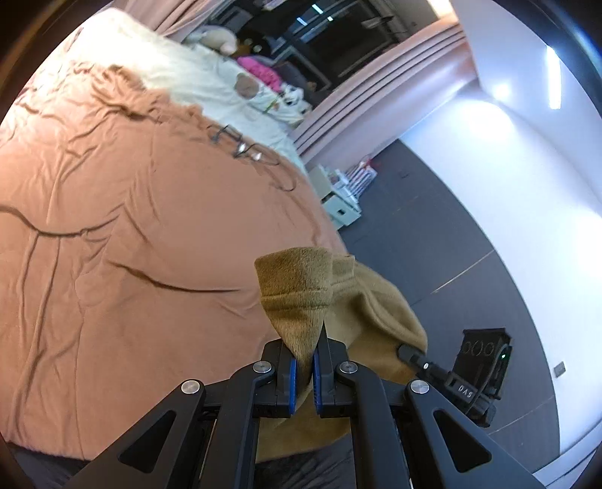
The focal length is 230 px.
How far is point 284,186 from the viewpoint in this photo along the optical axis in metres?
0.855

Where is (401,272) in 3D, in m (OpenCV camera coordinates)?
(0.737, 0.092, 1.618)

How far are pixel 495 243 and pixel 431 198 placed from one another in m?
0.622

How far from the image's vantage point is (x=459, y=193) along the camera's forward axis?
4.693ft

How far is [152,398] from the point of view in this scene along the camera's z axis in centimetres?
22.0

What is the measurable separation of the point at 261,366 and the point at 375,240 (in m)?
1.852

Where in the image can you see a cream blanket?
(177, 72)

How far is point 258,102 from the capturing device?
1.375m

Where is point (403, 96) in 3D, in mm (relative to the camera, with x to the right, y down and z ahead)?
(829, -1338, 1416)

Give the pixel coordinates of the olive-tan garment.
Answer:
(361,309)

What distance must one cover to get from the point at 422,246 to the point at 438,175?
2.068 feet

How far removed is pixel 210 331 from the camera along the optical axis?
1.153 ft

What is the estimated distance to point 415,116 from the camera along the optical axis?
63.74 inches

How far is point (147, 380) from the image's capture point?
22.9 cm

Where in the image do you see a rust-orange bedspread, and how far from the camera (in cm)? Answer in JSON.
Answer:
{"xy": [124, 211], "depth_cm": 33.2}

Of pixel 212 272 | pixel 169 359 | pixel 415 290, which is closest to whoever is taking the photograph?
pixel 169 359

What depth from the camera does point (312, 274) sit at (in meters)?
0.093

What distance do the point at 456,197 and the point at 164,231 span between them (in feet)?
6.001

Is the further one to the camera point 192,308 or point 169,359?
point 192,308

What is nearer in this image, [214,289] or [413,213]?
[214,289]
